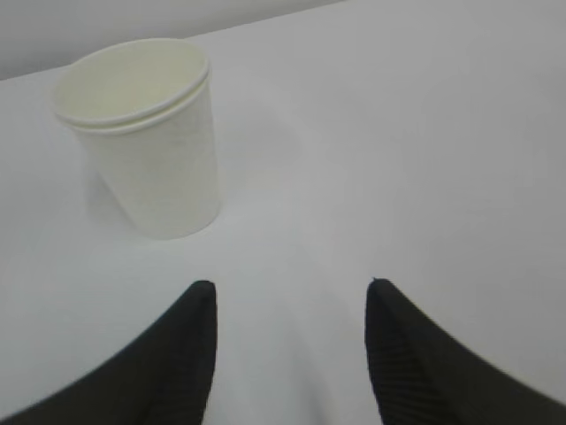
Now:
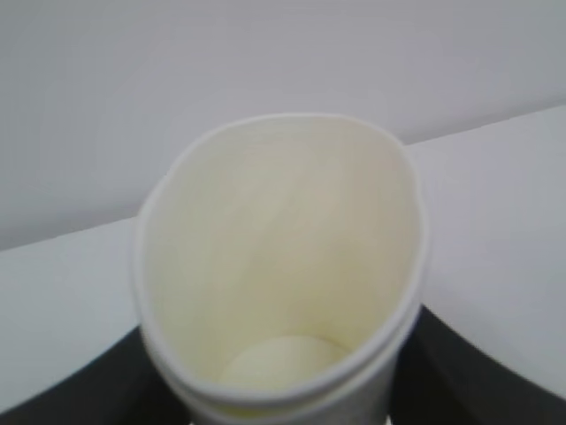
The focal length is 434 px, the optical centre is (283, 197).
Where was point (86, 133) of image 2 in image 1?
out of view
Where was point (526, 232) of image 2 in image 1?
[455, 56]
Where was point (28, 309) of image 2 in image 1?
[36, 109]
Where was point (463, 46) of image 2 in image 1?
out of view
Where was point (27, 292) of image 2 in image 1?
[34, 99]
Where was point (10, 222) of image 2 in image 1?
[12, 49]
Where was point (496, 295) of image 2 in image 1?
[413, 97]
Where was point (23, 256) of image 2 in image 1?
[26, 75]
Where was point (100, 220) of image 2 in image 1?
[90, 52]
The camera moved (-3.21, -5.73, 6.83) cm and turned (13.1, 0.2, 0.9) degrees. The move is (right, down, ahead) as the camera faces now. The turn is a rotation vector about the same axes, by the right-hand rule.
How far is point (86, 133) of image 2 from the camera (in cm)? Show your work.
Match in image 1: out of view, so can't triangulate
Depth by eye ≈ 34.1 cm
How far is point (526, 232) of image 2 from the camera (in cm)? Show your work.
Match in image 1: (455, 56)
Lens distortion: small
With the camera's turn undone = (455, 56) rotated by (-13.1, -0.2, -0.9) degrees = (444, 157)
Disparity in x = 444 − 526 = -82 px
Pixels from centre = 444 − 283 = 161 px
Depth = (focal length × move right − pixels from centre × move ahead) / disparity = (434 × (-3.21) − 161 × 6.83) / (-82) = (-1393.14 − 1099.63) / (-82) = -2492.77 / (-82) = 30.4 cm
